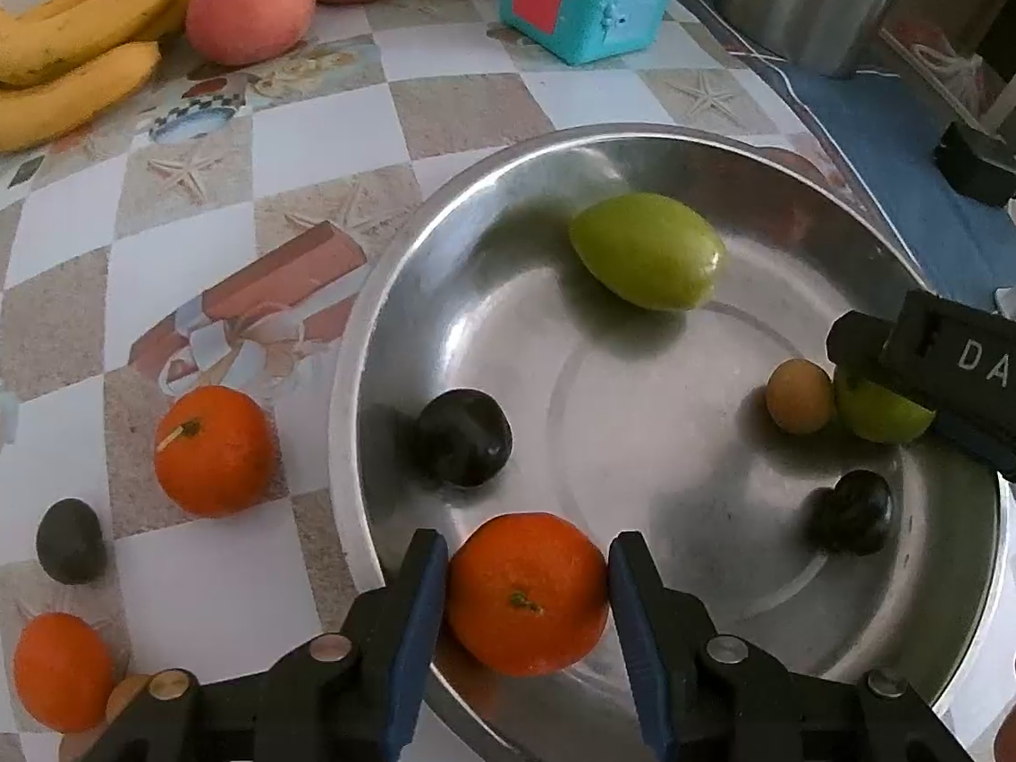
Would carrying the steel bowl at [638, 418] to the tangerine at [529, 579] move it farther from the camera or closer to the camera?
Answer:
Closer
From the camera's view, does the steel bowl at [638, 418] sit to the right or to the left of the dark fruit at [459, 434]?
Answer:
Right
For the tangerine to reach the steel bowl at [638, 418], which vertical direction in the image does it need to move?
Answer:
Up
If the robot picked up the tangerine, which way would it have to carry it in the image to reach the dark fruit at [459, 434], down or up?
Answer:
Up
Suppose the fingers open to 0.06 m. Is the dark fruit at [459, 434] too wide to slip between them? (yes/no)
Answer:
No
